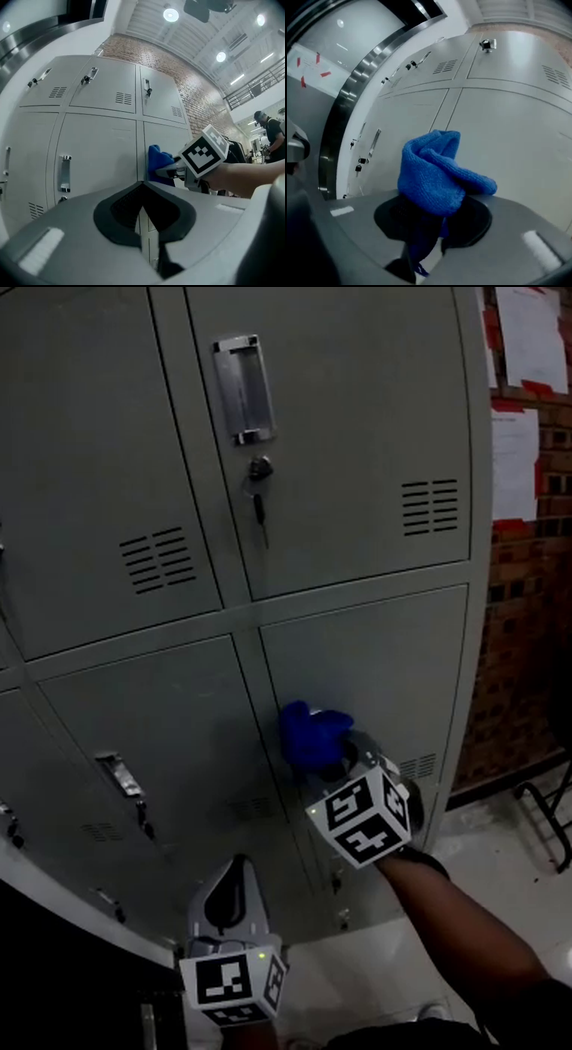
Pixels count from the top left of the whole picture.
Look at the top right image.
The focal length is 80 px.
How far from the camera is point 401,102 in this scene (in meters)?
0.254

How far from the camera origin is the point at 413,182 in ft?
0.200

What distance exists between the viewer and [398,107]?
0.256 metres

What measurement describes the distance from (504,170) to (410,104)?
0.803 feet

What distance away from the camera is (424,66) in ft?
0.877

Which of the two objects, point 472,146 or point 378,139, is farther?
point 378,139

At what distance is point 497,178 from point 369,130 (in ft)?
1.577

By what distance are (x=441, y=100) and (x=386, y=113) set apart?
233 mm

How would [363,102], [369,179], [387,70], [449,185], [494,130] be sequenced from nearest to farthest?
[449,185] < [494,130] < [369,179] < [363,102] < [387,70]

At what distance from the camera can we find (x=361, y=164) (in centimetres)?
32.8

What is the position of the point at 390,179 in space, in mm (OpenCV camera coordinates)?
(-92, 86, 183)

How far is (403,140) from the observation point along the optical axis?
0.630 feet

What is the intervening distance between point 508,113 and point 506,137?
38mm

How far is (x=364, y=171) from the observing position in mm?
289

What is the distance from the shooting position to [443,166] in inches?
2.61

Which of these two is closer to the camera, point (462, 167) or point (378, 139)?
point (462, 167)

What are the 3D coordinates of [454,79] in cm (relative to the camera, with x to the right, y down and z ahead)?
(5.6, -14.5, 16.2)

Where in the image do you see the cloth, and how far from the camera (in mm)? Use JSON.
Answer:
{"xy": [434, 173], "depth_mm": 63}
